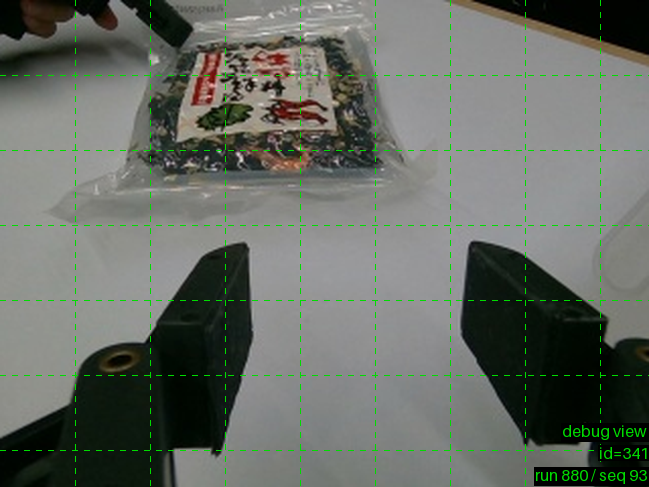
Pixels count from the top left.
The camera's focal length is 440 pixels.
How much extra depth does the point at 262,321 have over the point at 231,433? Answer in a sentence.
The point at 262,321 is 3.4 cm farther back.
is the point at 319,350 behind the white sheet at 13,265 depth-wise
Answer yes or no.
no
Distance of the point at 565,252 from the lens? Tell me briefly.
Roughly 22.0 cm from the viewpoint.
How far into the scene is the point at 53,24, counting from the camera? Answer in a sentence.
The point at 53,24 sits about 36.6 cm away.
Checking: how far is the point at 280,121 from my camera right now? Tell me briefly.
27.7 cm, roughly.
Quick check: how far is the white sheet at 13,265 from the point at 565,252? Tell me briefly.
Just about 27.7 cm.
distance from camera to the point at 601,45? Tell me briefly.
Somewhere near 40.0 cm.
